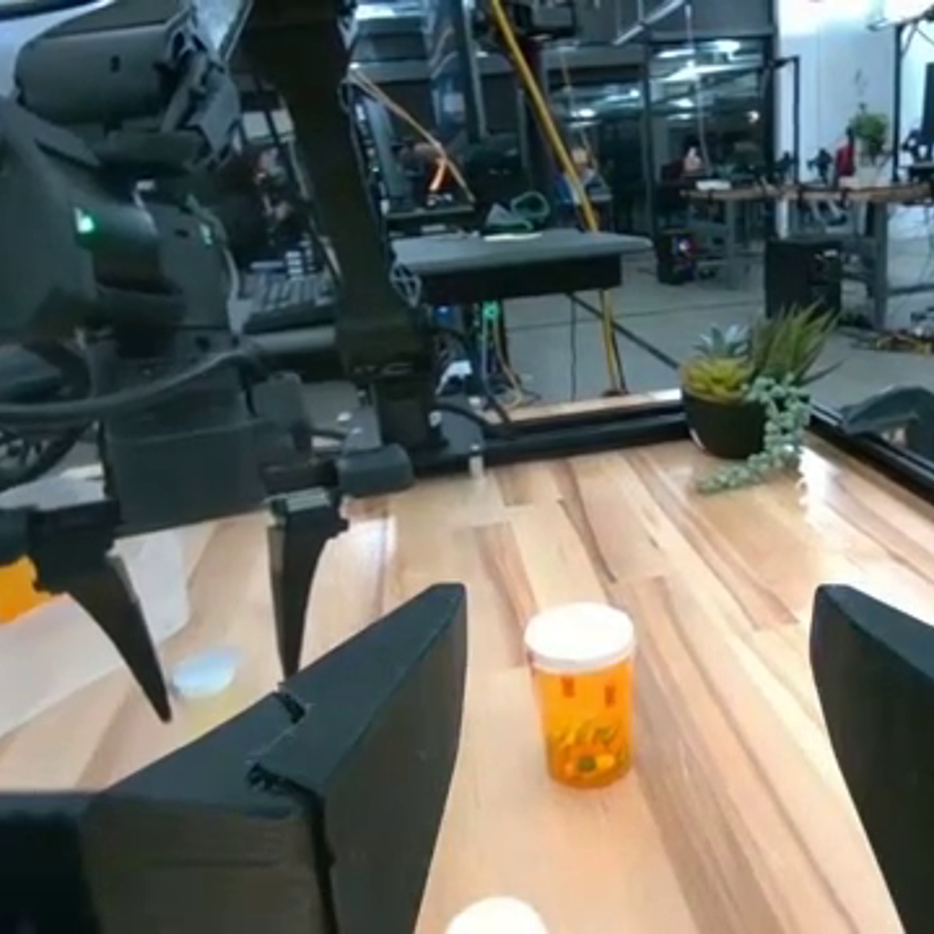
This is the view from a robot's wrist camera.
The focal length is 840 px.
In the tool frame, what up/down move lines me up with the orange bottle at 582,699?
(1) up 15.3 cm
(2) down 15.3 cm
2
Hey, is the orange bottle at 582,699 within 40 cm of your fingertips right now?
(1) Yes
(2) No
1
